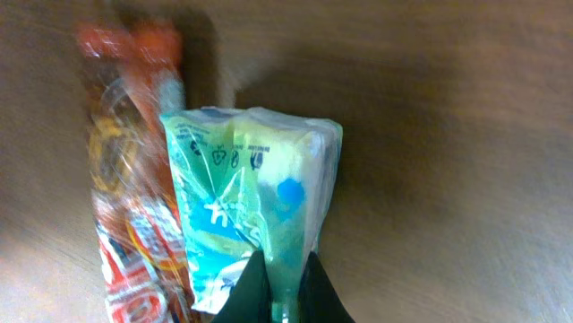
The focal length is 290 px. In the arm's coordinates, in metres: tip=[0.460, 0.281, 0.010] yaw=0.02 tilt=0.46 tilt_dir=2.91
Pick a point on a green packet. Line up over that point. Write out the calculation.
Green packet: at (253, 156)
Going straight down, the gripper lands at: (302, 240)
Error right in the picture: about -0.004 m
Error up in the picture: about 0.040 m
Picture right, in the arm's axes = (cos(yaw), sin(yaw)) = (cos(0.02), sin(0.02)) = (1.000, 0.020)
Picture up, in the arm's axes = (-sin(yaw), cos(yaw)) = (-0.020, 1.000)
Move = error right * picture right + error up * picture up = -0.004 * (1.000, 0.020) + 0.040 * (-0.020, 1.000) = (-0.005, 0.040) m
Goal = tip + move = (0.460, 0.281) + (-0.005, 0.040) = (0.455, 0.321) m
Distance to move = sqrt((-0.005)^2 + 0.040^2) = 0.040 m
Lined up already (within 0.02 m)? 0.040 >= 0.02, so no
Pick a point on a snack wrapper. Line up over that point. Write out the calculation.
Snack wrapper: at (132, 80)
Going straight down, the gripper lands at: (302, 240)
Error right in the picture: about -0.059 m
Error up in the picture: about 0.058 m
Picture right, in the arm's axes = (cos(yaw), sin(yaw)) = (cos(0.02), sin(0.02)) = (1.000, 0.020)
Picture up, in the arm's axes = (-sin(yaw), cos(yaw)) = (-0.020, 1.000)
Move = error right * picture right + error up * picture up = -0.059 * (1.000, 0.020) + 0.058 * (-0.020, 1.000) = (-0.060, 0.057) m
Goal = tip + move = (0.460, 0.281) + (-0.060, 0.057) = (0.400, 0.338) m
Distance to move = sqrt((-0.060)^2 + 0.057^2) = 0.083 m
Lined up already (within 0.02 m)? 0.083 >= 0.02, so no
